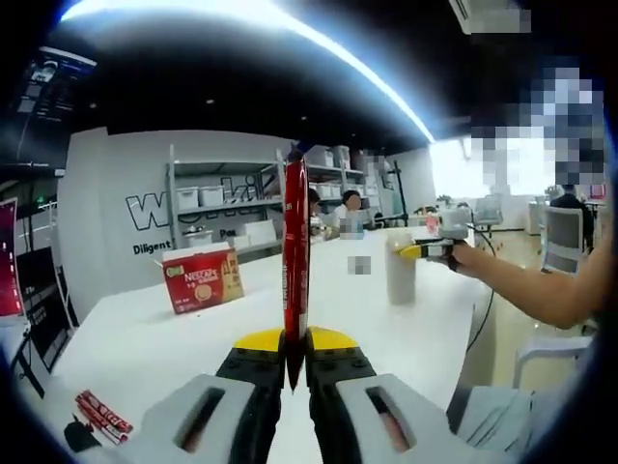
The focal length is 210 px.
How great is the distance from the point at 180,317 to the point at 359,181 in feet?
15.836

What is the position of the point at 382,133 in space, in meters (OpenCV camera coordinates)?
(1.856, -2.299, 4.005)

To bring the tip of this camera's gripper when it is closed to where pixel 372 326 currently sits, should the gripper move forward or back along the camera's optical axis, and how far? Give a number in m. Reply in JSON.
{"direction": "forward", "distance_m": 0.238}

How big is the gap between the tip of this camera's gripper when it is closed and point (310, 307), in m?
0.404

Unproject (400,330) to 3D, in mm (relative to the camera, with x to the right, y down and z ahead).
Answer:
(187, 182, 324)

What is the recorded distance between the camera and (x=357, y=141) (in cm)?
429.6

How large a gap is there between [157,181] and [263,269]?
2.262 m

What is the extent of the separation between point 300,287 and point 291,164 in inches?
2.63

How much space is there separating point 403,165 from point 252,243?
4834 mm

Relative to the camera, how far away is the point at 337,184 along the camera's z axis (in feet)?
13.276

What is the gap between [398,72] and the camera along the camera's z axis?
187.7cm

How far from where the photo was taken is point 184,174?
7.749 ft

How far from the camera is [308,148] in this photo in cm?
407.9

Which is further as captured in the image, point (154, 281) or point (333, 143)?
point (333, 143)

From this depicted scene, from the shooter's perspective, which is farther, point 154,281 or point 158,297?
point 154,281

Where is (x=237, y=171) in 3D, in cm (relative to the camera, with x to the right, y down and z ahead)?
(-96.6, -93.3, 283.4)

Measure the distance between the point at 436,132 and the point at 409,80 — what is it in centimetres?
270.5

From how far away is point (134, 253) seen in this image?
1947 mm

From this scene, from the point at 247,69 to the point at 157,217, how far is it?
7.007ft

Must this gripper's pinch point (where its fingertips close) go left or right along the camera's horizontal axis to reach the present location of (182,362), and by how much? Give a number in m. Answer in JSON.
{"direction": "left", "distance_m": 0.223}

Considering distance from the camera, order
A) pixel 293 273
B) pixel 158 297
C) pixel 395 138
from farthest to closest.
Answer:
1. pixel 395 138
2. pixel 158 297
3. pixel 293 273

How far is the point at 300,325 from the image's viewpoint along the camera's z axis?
0.315 feet

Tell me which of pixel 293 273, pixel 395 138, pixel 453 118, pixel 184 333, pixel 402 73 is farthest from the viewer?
pixel 395 138

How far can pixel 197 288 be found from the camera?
55.3 centimetres

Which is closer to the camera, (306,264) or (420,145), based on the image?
(306,264)

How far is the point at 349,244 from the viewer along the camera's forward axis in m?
1.401

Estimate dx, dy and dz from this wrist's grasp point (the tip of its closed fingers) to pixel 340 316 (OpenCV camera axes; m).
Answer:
(0.090, 0.136, 0.306)
